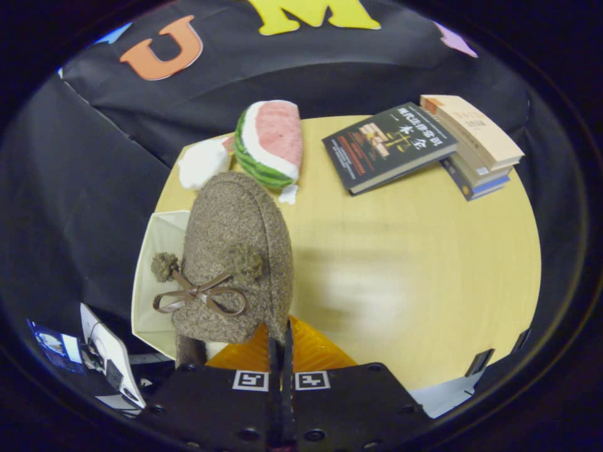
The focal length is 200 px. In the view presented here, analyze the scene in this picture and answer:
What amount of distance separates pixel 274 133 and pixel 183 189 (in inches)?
15.04

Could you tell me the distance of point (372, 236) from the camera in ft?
1.198

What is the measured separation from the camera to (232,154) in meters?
0.496

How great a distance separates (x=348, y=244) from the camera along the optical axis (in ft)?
1.211

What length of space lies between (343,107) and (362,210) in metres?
0.477

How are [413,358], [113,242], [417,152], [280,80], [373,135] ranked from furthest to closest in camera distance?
[113,242] → [280,80] → [373,135] → [417,152] → [413,358]

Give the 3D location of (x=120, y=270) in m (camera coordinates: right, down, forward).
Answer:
(-0.963, 0.272, 0.725)

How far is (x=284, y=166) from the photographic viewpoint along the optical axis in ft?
1.220

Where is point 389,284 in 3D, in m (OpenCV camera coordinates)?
(0.155, 0.115, 0.318)

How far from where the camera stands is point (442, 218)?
0.346 meters

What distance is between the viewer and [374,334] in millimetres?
283

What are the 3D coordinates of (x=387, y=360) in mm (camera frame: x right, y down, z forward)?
(158, 264, 250)

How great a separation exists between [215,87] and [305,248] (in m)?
0.686

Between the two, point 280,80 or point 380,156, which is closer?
point 380,156

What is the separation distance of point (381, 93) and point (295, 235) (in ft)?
1.998

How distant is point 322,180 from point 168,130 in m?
0.776

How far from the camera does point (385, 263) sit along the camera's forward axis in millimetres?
336

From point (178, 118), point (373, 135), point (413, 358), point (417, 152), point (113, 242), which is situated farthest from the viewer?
point (113, 242)

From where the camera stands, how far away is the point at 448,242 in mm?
322

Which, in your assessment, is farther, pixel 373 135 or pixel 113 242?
pixel 113 242

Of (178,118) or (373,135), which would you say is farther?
(178,118)

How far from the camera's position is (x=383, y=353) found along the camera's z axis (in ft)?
0.851

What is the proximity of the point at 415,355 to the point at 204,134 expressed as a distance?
1.062 metres
